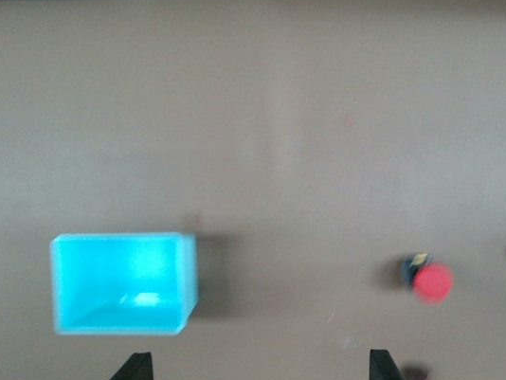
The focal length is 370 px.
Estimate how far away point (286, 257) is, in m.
0.466
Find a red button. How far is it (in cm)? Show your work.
Pixel: (433, 280)
Endpoints: (419, 296), (447, 268)
Size in pixels = sqrt((447 - 419)**2 + (296 - 268)**2) = 40 px
True size ~ 4.2 cm
Distance = focal length * true size / size in pixels = 370 * 4.2 / 40 = 38.9 cm
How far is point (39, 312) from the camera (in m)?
0.485
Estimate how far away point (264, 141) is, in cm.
45.9
